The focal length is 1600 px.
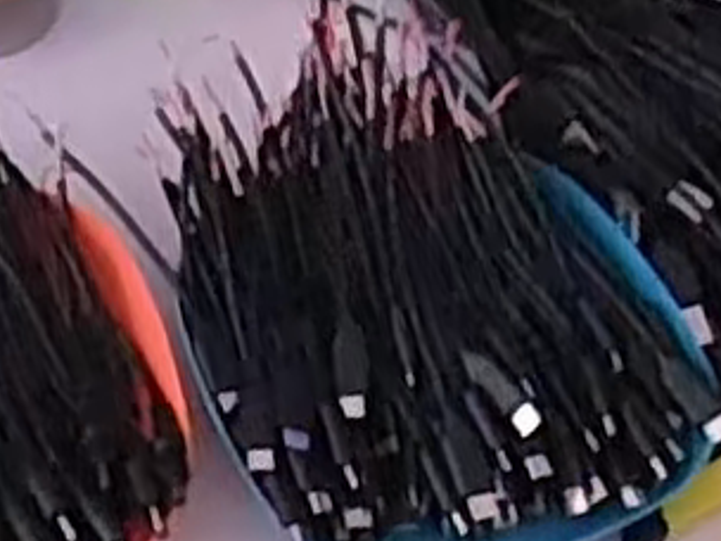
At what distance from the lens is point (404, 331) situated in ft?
1.482

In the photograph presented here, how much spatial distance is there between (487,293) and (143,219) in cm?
10.2

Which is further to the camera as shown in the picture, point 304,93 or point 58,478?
point 304,93

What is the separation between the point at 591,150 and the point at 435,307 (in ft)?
0.290

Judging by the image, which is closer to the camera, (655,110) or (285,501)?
(285,501)

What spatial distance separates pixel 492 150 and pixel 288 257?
0.078 meters

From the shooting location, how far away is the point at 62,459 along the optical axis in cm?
41.0

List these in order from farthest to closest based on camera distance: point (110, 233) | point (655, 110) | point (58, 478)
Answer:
point (655, 110)
point (110, 233)
point (58, 478)

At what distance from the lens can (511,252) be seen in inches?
18.85

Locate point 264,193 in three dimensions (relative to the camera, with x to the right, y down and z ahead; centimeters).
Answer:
(-2.8, -2.3, 47.1)

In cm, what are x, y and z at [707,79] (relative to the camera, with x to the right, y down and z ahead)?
(11.0, -6.1, 53.2)

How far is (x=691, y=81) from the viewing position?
531 mm

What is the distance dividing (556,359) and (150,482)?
123 mm

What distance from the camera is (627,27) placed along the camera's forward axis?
546 millimetres

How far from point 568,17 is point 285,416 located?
19.4 centimetres

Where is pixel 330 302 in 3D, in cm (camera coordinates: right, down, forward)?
(-0.8, 0.9, 45.0)

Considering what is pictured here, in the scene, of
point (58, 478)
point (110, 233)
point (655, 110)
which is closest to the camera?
point (58, 478)

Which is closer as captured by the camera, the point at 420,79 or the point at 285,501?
the point at 285,501

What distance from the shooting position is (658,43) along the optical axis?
0.541 metres

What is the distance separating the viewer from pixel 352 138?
1.581ft

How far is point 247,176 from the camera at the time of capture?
1.556 ft

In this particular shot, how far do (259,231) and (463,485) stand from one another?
0.316ft

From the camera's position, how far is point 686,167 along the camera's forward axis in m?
0.516
